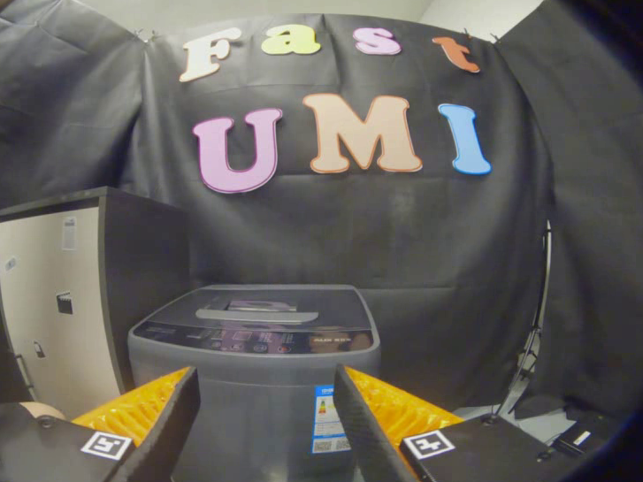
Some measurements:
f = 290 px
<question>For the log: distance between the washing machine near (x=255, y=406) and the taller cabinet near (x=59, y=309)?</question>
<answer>359 millimetres</answer>
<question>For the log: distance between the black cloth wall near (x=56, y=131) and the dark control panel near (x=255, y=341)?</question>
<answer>890 millimetres</answer>
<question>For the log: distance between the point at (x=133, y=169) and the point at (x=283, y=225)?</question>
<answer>558 millimetres</answer>
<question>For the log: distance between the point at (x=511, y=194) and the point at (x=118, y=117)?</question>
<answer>1370 millimetres</answer>
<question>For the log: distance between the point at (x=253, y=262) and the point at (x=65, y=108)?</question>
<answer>852 millimetres</answer>
